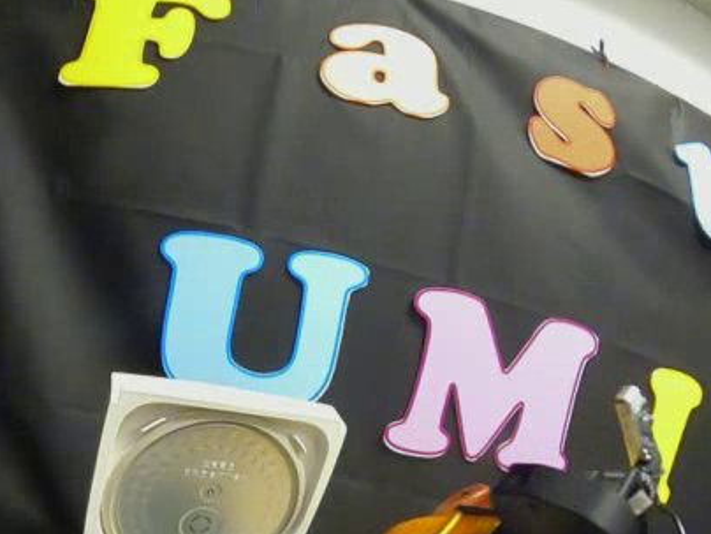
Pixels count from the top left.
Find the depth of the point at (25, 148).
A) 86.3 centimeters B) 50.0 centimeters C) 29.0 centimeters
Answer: A)
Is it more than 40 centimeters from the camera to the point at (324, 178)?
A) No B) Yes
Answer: B)
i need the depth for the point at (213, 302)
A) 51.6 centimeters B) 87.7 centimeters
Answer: B)
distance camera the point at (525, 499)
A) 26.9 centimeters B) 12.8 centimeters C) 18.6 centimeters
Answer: A)
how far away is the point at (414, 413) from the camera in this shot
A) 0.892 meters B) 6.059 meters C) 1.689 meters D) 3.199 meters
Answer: A)
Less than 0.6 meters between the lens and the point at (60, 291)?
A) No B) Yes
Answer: A)
